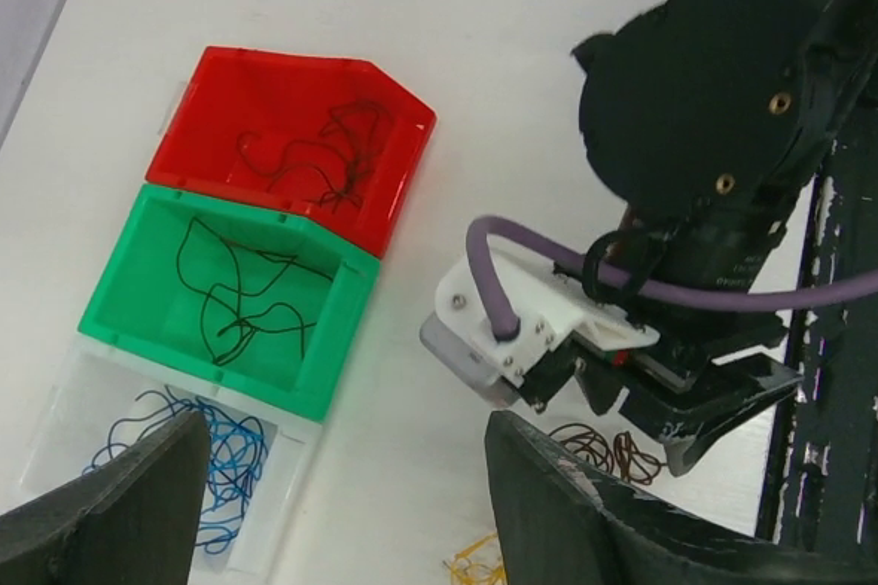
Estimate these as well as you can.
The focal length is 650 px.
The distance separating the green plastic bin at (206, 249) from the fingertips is 40.0 cm.
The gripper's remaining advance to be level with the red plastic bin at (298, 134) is 39.3 cm.
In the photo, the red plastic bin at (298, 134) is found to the left of the gripper.
